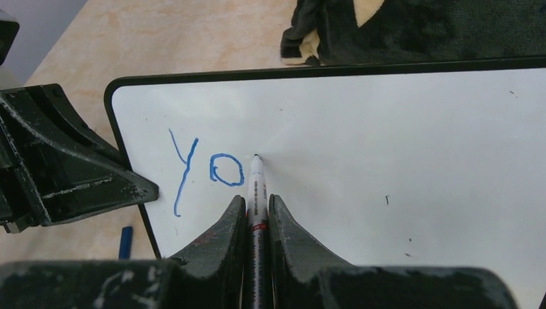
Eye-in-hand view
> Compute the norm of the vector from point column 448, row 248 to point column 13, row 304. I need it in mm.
About 243 mm.
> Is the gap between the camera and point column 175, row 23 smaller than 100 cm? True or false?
True.
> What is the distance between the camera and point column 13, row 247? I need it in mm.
About 391 mm.
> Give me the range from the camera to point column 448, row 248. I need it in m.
About 0.215 m.
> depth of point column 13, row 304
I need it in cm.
About 3.0 cm.
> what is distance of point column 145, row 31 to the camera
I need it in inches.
About 21.1 in.
